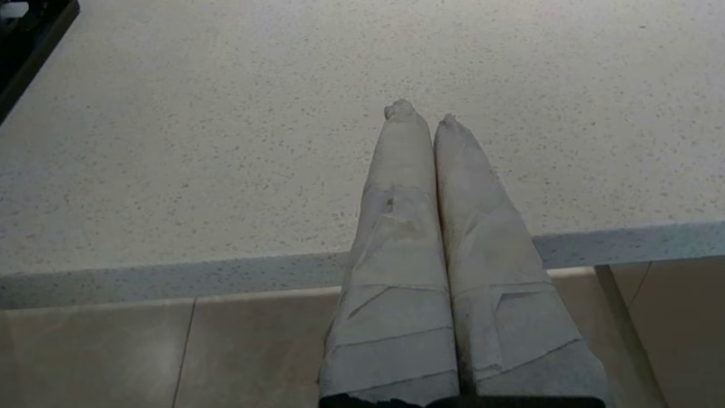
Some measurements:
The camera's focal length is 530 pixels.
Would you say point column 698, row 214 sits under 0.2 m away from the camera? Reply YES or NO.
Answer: NO.
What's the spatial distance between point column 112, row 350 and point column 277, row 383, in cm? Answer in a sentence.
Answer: Going straight from point column 112, row 350 to point column 277, row 383 covers 41.8 cm.
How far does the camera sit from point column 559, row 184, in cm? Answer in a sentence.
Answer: Seen from the camera, point column 559, row 184 lies at a depth of 34.5 cm.
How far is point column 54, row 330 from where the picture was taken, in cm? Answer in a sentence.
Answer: The z-distance from the camera to point column 54, row 330 is 136.5 cm.
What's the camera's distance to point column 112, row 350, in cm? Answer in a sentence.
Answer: The estimated depth of point column 112, row 350 from the camera is 132.6 cm.
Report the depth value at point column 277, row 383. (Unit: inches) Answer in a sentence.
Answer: The estimated depth of point column 277, row 383 from the camera is 49.7 in.
